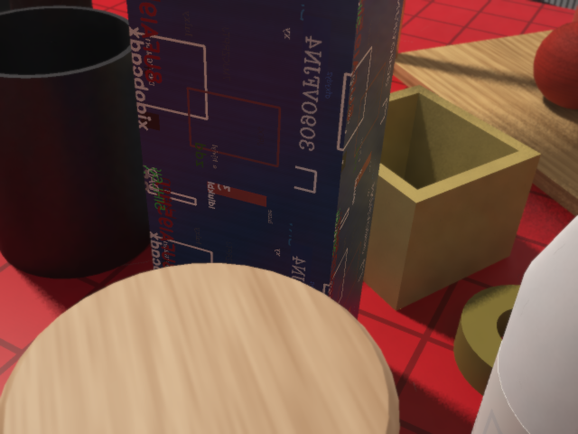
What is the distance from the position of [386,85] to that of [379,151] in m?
0.029

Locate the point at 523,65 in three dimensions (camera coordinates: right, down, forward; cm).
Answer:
(19.9, -12.9, 57.2)

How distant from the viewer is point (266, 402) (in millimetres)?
108

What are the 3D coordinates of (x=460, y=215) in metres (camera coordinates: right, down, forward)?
(0.084, -0.001, 0.329)

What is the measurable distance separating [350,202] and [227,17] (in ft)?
0.243

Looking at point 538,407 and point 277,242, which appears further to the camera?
point 277,242

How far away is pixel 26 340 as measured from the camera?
317 mm

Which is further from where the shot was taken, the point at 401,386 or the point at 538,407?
the point at 401,386

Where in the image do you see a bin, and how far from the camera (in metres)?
[446, 212], 0.321 metres

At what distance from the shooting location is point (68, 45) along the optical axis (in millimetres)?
364

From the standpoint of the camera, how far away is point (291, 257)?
0.222m

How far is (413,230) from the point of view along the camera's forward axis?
31.3cm

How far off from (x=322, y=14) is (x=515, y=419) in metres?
0.108

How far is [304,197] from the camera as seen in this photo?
0.207m

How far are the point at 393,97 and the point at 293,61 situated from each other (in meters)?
0.215

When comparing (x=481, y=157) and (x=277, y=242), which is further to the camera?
(x=481, y=157)

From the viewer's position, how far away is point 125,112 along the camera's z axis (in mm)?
320

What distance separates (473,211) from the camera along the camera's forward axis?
0.334 m
